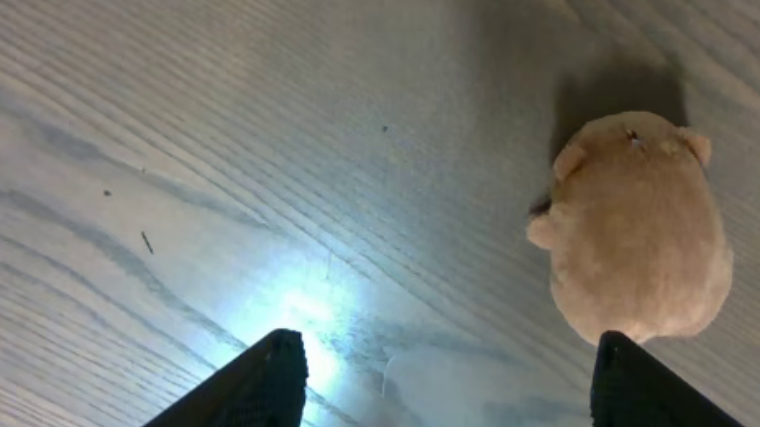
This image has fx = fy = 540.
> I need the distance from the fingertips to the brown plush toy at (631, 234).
approx 14.7 cm
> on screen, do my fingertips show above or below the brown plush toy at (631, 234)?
below
